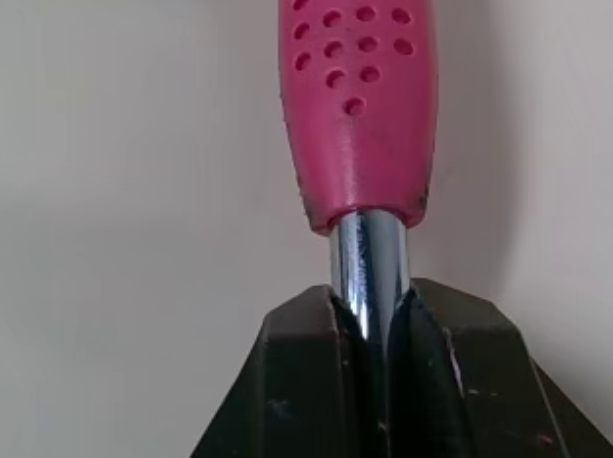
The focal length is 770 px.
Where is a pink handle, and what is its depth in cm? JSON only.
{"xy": [355, 22], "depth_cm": 10.2}
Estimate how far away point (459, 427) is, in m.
0.07
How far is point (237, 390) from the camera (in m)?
0.07
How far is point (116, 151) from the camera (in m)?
0.12
